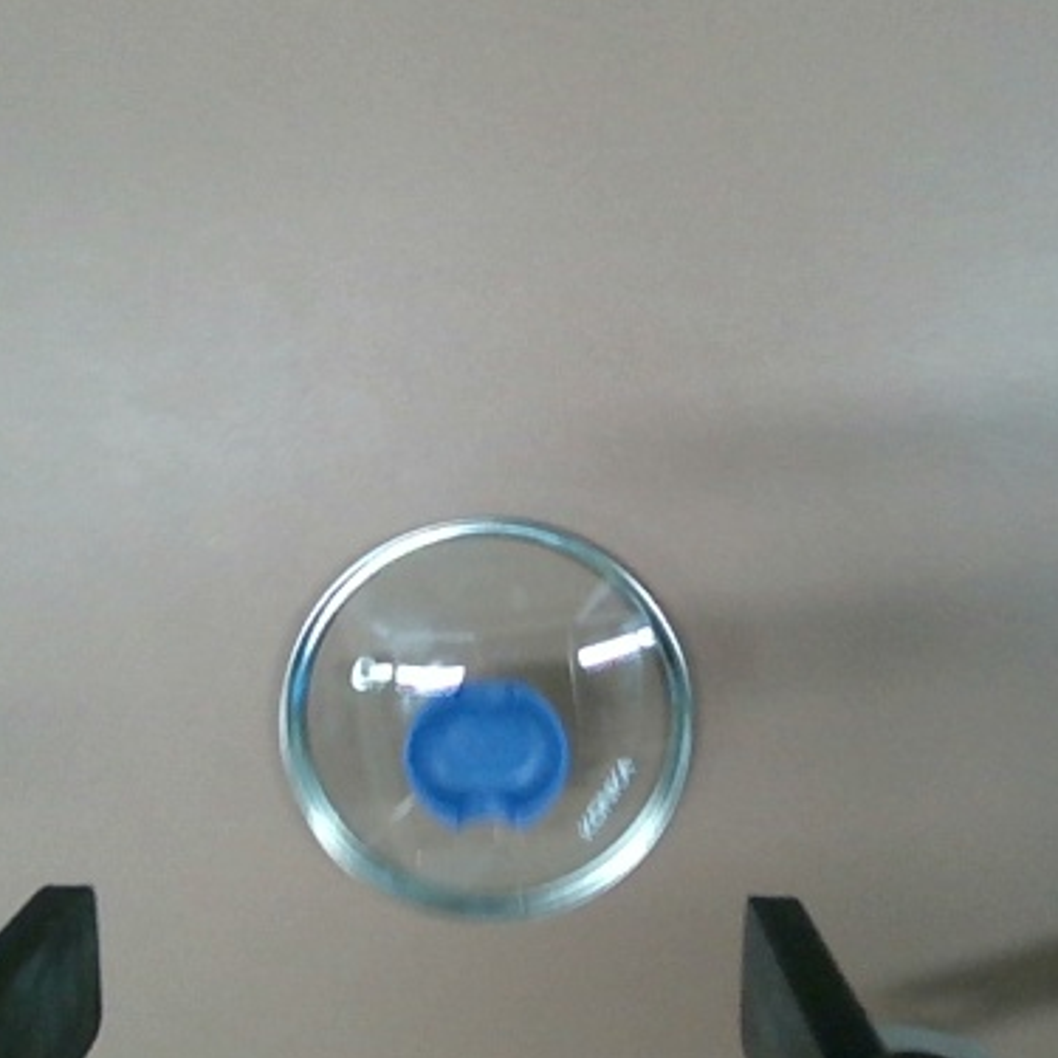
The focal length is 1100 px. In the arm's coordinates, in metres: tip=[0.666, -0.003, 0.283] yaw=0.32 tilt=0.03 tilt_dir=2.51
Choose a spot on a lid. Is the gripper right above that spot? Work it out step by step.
Lid: pixel (486, 695)
Going straight down, the gripper lands at: (482, 653)
Offset right in the picture: about 0.004 m
Offset up in the picture: about -0.008 m
Picture right, in the arm's axes = (cos(yaw), sin(yaw)) = (cos(0.32), sin(0.32)) = (0.949, 0.315)
Picture up, in the arm's axes = (-sin(yaw), cos(yaw)) = (-0.315, 0.949)
Move = offset right * picture right + offset up * picture up = 0.004 * (0.949, 0.315) + (-0.008) * (-0.315, 0.949) = (0.006, -0.006) m
Goal = tip + move = (0.666, -0.003) + (0.006, -0.006) = (0.672, -0.009) m
Length of the move = sqrt(0.006^2 + (-0.006)^2) = 0.008 m
Lined up (within 0.02 m)? 0.008 < 0.02, so yes
